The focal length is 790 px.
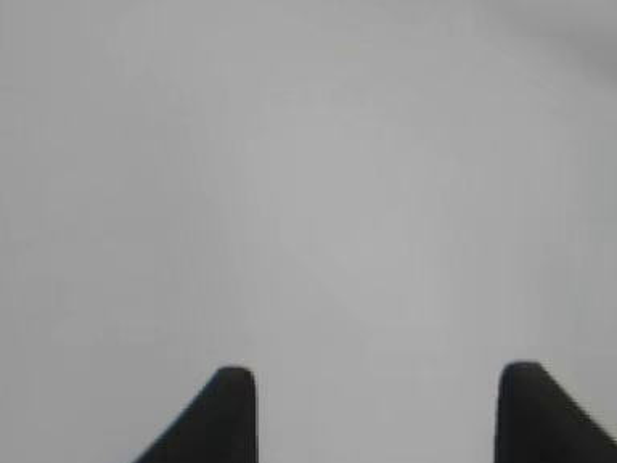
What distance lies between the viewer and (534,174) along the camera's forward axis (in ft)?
1.62

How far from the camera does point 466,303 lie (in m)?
0.43

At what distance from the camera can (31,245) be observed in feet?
1.56

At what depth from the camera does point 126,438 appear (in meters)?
0.40

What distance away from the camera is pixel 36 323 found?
1.445 feet

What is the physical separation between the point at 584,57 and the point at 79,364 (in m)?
0.40

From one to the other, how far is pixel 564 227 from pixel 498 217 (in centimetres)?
3.9

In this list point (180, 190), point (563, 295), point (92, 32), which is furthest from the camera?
point (92, 32)

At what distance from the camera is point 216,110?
0.55m

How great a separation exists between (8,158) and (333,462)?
0.965 feet

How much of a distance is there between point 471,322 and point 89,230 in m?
0.23

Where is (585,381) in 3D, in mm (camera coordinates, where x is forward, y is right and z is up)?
(400, 141, -76)

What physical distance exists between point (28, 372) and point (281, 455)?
14.0 centimetres

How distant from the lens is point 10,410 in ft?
1.34

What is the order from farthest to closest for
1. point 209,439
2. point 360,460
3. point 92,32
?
point 92,32 > point 360,460 > point 209,439

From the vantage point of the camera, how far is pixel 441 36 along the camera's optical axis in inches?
23.31

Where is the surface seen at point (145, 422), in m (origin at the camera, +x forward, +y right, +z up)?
(0.400, -0.079, -0.093)

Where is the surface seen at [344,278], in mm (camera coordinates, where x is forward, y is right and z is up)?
(449, 21, -27)

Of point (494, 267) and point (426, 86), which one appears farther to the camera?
point (426, 86)

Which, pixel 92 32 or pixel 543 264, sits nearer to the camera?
pixel 543 264

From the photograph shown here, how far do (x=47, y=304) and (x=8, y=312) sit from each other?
0.066 feet

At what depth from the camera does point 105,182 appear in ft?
1.66

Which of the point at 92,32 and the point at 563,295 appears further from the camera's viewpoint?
the point at 92,32
